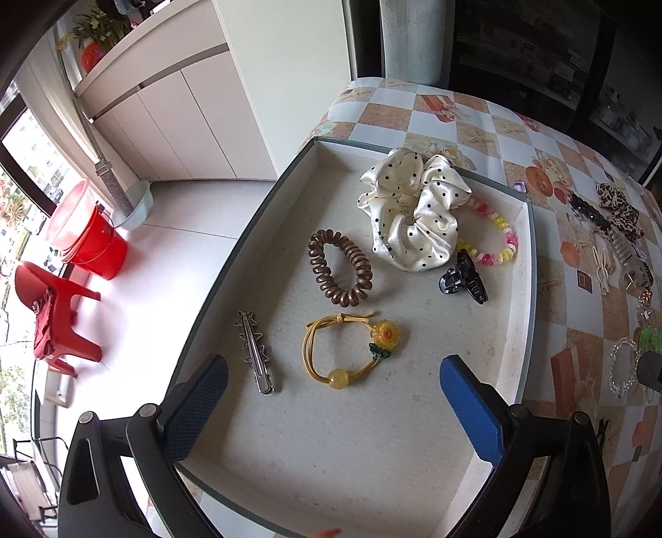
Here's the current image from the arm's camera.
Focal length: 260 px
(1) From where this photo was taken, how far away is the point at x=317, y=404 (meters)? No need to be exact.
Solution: Maybe 0.15 meters.
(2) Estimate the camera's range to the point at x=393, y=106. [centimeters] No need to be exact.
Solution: I'd estimate 29 centimeters.
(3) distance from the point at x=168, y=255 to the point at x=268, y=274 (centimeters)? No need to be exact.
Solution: It comes to 105 centimeters.
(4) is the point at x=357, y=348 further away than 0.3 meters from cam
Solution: no
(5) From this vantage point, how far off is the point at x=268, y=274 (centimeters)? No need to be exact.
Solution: Looks like 20 centimeters.
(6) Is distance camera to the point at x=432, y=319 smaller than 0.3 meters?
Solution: yes
